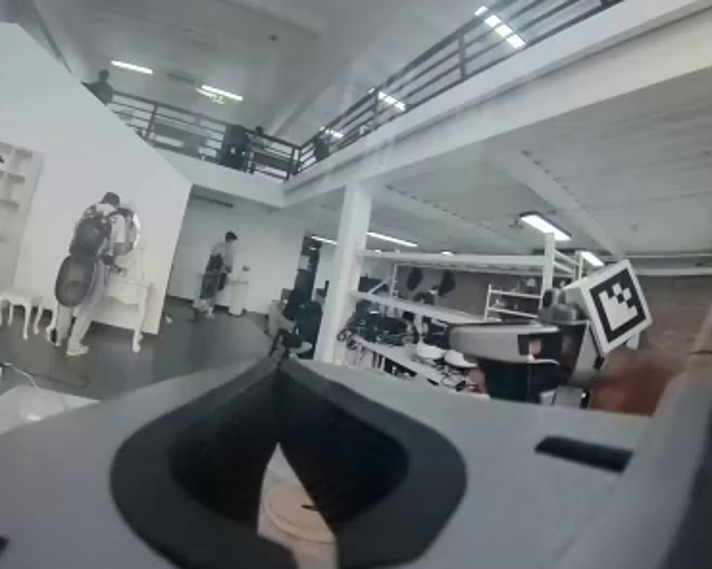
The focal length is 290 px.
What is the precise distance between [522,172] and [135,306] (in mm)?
4383

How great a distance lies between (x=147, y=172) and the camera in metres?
2.67

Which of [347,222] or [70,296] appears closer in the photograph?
[70,296]

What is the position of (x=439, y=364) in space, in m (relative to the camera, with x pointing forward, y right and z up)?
(2.269, 0.633, -0.603)

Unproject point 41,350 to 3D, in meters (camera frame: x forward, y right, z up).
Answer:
(1.647, -2.647, -0.780)

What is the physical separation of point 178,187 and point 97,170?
1025mm

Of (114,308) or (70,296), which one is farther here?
(114,308)

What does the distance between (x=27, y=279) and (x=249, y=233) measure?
363.4cm

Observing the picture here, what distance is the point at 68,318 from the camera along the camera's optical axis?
6.278 feet

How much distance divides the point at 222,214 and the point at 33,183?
126.48 inches

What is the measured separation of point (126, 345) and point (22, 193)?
2110 mm

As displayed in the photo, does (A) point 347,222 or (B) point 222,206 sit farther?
(B) point 222,206

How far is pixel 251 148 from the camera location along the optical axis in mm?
4717

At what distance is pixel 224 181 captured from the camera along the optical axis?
439.0 cm

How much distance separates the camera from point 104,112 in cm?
216.4

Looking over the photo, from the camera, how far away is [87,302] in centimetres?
195.9

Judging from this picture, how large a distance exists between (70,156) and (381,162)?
11.813 feet

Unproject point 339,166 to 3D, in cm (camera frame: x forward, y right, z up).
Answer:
(349.3, -16.5, 148.9)

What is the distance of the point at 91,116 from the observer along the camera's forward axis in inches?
81.57

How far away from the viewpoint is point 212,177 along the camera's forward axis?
4266 mm

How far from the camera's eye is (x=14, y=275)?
73.33 inches
